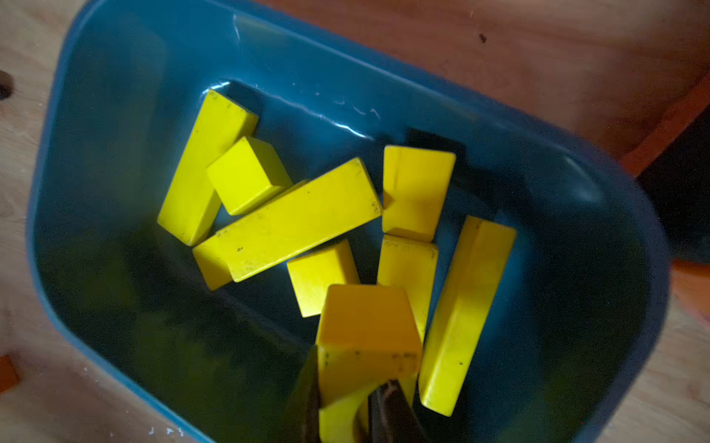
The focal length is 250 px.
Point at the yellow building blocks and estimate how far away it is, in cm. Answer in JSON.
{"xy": [288, 223], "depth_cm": 13.3}
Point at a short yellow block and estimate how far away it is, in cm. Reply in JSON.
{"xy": [367, 326], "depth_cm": 7.4}
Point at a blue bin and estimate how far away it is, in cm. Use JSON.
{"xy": [114, 77], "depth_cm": 12.8}
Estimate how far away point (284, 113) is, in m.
0.160
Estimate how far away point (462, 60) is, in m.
0.139
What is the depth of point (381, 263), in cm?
12.7
